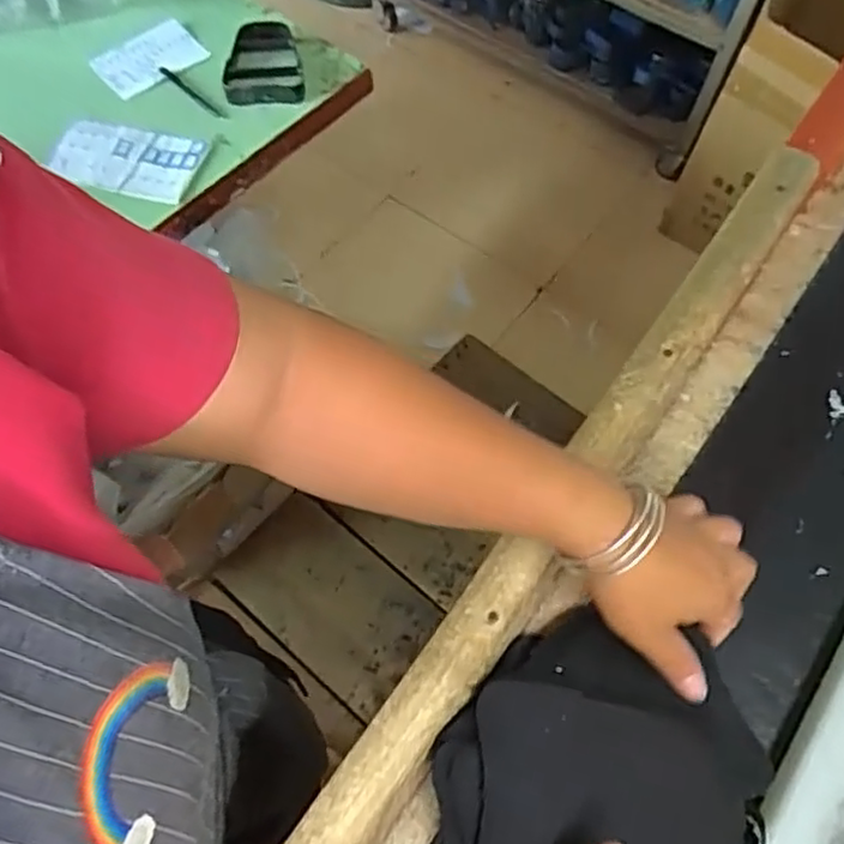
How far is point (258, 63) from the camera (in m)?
1.069
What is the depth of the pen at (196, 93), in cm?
106.2
